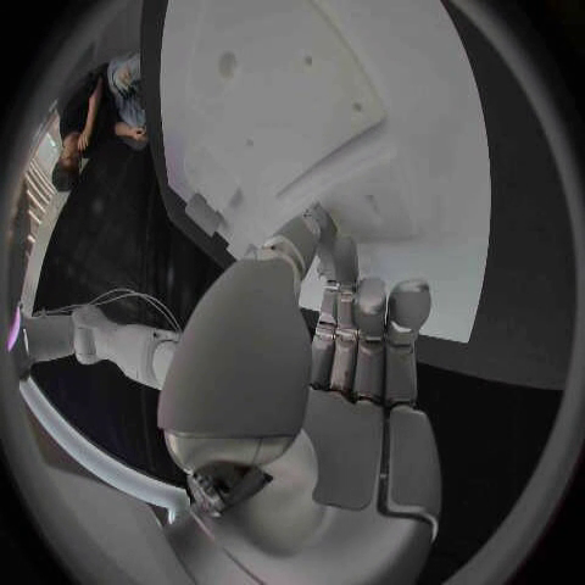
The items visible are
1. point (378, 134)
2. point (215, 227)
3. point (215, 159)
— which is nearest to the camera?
point (378, 134)

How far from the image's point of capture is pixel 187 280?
1106 millimetres

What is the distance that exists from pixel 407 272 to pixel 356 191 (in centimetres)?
8.3

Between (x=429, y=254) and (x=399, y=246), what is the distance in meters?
0.026

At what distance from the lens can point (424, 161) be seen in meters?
0.062

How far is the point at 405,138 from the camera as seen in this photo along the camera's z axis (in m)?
0.060

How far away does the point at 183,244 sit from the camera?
107.4 cm

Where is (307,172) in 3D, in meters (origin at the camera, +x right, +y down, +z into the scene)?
(0.011, -0.075, 0.116)

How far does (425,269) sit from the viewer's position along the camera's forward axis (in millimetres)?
117

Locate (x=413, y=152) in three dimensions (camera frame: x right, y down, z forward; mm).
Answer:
(65, -61, 63)

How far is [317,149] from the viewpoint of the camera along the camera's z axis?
90mm

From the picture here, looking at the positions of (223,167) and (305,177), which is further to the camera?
(223,167)

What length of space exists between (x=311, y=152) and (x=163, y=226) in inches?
53.35

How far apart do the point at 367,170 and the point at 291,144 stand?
0.052 metres

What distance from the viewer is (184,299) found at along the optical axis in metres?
1.102

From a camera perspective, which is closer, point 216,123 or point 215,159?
point 216,123

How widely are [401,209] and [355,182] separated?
0.033 metres

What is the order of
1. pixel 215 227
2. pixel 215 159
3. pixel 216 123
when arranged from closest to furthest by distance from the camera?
pixel 216 123, pixel 215 159, pixel 215 227

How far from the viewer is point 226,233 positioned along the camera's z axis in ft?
0.966

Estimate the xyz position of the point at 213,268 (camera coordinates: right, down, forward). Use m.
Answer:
(-0.642, -0.160, 1.237)

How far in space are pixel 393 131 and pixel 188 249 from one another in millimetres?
1362

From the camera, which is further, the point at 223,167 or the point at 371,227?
the point at 223,167

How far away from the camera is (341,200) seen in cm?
11.2
